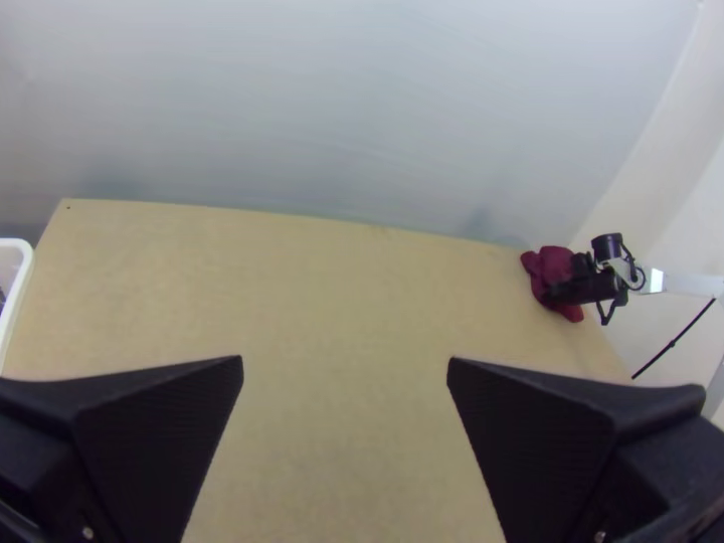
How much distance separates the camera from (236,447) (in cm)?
29.3

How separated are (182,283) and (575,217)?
123.1 cm

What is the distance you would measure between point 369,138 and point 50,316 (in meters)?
0.639

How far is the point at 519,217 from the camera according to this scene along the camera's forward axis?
99.0 cm

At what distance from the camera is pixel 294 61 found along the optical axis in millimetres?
520

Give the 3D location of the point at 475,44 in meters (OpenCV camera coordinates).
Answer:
(0.236, -0.461, 0.570)

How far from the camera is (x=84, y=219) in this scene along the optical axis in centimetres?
41.0

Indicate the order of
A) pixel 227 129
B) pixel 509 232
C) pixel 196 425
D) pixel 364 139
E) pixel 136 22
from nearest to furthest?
pixel 196 425
pixel 136 22
pixel 227 129
pixel 364 139
pixel 509 232

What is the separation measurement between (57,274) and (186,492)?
447mm

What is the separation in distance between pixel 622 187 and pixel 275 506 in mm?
1372

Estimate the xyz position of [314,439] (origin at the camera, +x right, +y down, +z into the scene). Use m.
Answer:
(-0.049, 0.177, 0.332)

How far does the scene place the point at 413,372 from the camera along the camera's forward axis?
0.451m

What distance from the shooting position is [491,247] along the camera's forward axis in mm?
823

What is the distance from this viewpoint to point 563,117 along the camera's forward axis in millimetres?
751

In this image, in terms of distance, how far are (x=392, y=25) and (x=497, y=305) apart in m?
0.568

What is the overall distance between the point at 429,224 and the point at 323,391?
2.054 feet

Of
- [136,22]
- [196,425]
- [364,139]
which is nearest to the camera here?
[196,425]

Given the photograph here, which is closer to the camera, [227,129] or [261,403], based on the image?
[261,403]

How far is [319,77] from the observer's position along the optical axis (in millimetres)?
556

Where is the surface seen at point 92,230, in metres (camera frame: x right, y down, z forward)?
(-0.402, -0.064, 0.401)

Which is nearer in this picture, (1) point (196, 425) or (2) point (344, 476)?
(1) point (196, 425)

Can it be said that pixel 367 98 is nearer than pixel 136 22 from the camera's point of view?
No

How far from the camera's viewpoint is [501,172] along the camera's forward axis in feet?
2.759
